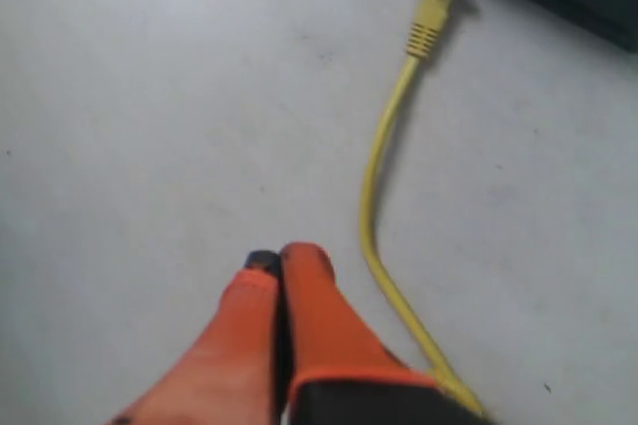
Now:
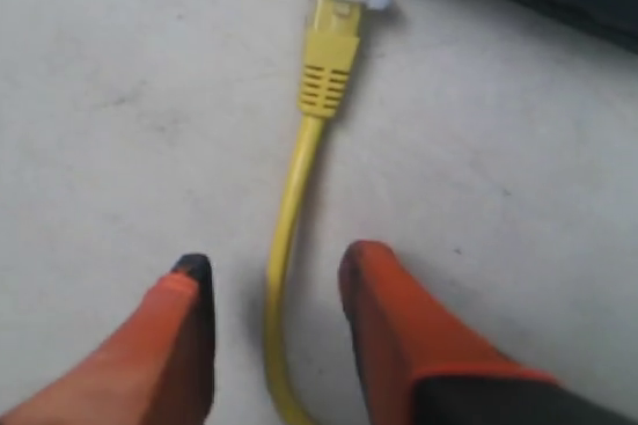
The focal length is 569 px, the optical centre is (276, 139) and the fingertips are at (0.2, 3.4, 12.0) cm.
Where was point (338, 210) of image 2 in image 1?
[421, 124]
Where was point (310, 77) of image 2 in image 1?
[415, 30]
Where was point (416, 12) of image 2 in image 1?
[486, 8]
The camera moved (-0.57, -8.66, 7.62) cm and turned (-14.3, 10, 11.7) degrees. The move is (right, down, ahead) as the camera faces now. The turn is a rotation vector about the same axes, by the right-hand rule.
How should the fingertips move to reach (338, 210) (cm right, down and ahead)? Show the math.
In image 1: (421, 124)
Lens distortion: small
With the camera's turn undone = (421, 124) rotated by (14.3, -10, -11.7) degrees = (302, -39)
Shift in y = -39 - 210 = -249 px
Pixels from centre = -39 - 139 = -178 px
Depth = (focal length · move down - pixels from centre · move ahead) / shift = (569 · (-8.66) - (-178) · 7.62) / (-249) = (-4927.54 - (-1356.36)) / (-249) = -3571.18 / (-249) = 14.3 cm
Right of the camera = (x - centre x) · depth / focal length = (338 - 276) · 14.3 / 569 = 1.6 cm
Down from the camera = (y - centre y) · depth / focal length = (210 - 139) · 14.3 / 569 = 1.8 cm
From the fingertips = (right, down, depth) - fingertips = (1.6, 1.8, 14.3) - (0.2, 3.4, 12.0) = (1.4, -1.6, 2.3) cm
Between the fingers? no
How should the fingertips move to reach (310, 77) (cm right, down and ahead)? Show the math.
In image 1: (415, 30)
Lens distortion: small
With the camera's turn undone = (415, 30) rotated by (14.3, -10, -11.7) degrees = (279, -141)
Shift in y = -141 - 77 = -218 px
Pixels from centre = -141 - 139 = -280 px
Depth = (focal length · move down - pixels from centre · move ahead) / shift = (569 · (-8.66) - (-280) · 7.62) / (-218) = (-4927.54 - (-2133.6)) / (-218) = -2793.94 / (-218) = 12.8 cm
Right of the camera = (x - centre x) · depth / focal length = (310 - 276) · 12.8 / 569 = 0.8 cm
Down from the camera = (y - centre y) · depth / focal length = (77 - 139) · 12.8 / 569 = -1.4 cm
From the fingertips = (right, down, depth) - fingertips = (0.8, -1.4, 12.8) - (0.2, 3.4, 12.0) = (0.6, -4.8, 0.8) cm
Between the fingers? no
